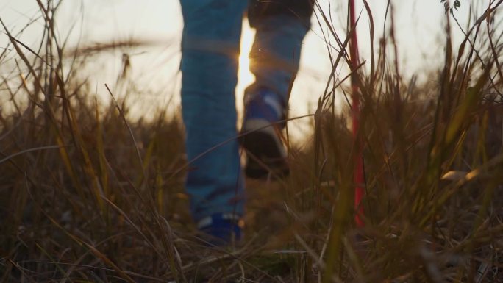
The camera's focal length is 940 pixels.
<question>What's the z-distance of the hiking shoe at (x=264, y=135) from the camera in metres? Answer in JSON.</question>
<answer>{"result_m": 2.57}</answer>
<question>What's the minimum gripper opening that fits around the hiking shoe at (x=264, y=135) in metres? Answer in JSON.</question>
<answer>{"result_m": 0.11}</answer>
